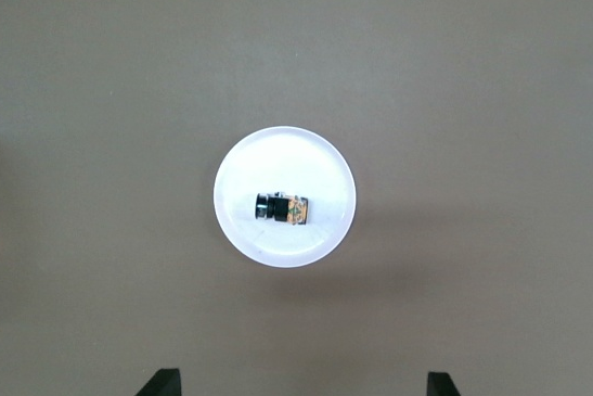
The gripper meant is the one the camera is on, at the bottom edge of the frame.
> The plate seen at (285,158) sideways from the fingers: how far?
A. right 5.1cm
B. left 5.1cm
B
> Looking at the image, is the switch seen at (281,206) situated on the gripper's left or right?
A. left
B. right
A
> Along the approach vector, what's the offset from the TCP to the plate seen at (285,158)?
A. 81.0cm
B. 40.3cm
B
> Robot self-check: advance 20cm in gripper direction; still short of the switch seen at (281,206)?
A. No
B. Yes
B
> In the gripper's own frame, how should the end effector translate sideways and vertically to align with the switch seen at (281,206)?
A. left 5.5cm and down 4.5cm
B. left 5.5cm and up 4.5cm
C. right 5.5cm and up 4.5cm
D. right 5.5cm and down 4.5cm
B
